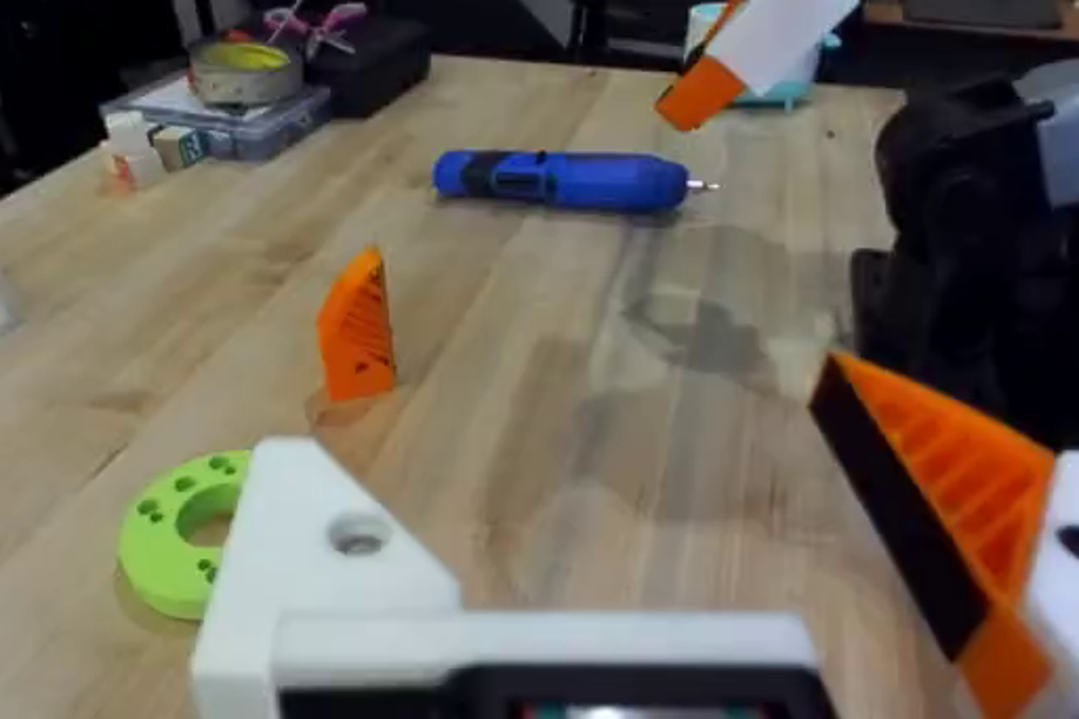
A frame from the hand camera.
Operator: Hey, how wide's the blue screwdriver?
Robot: 41 millimeters
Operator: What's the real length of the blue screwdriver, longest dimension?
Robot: 238 millimeters
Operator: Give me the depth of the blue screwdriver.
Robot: 600 millimeters
